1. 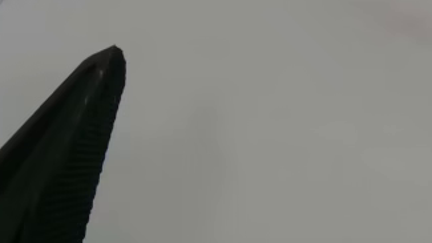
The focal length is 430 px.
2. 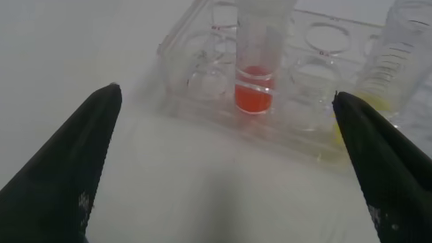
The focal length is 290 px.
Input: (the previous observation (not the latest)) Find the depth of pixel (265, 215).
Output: It's about 0.257 metres away.
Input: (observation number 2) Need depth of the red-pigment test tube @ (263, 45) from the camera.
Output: Depth: 0.170 metres.
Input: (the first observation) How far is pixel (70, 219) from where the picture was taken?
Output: About 0.087 metres from the camera.
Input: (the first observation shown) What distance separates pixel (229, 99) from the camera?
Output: Looks like 0.321 metres.
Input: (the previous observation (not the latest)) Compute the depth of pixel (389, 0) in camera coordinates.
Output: About 0.387 metres from the camera.
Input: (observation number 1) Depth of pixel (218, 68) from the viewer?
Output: It's roughly 0.345 metres from the lens.
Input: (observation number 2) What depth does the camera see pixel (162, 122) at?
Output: The camera is 0.241 metres from pixel (162, 122).
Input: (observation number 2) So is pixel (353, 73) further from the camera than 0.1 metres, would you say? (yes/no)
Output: yes
